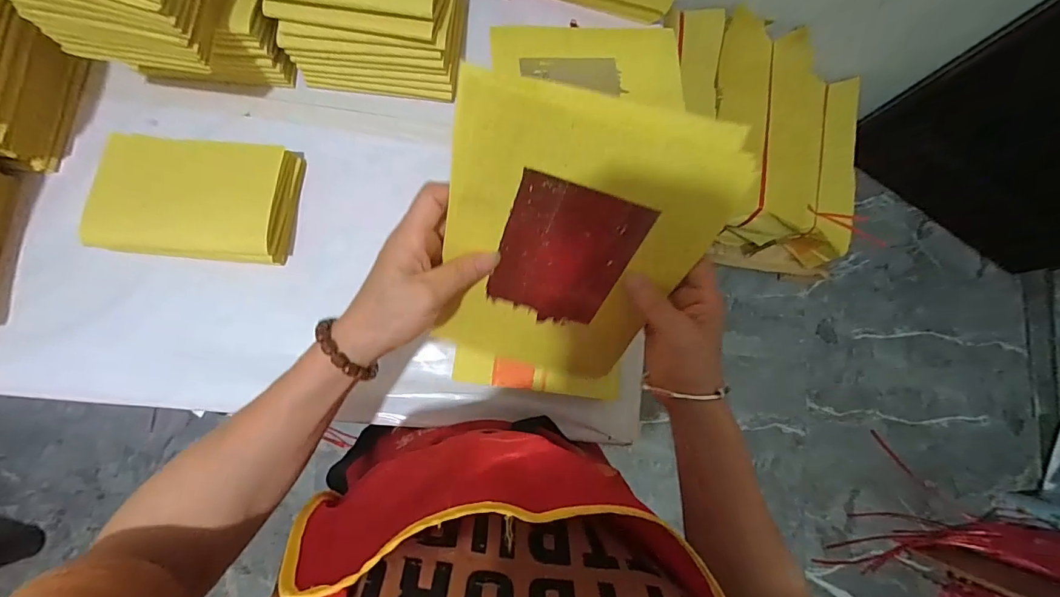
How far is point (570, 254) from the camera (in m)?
0.30
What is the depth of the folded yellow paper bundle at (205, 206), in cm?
43.4
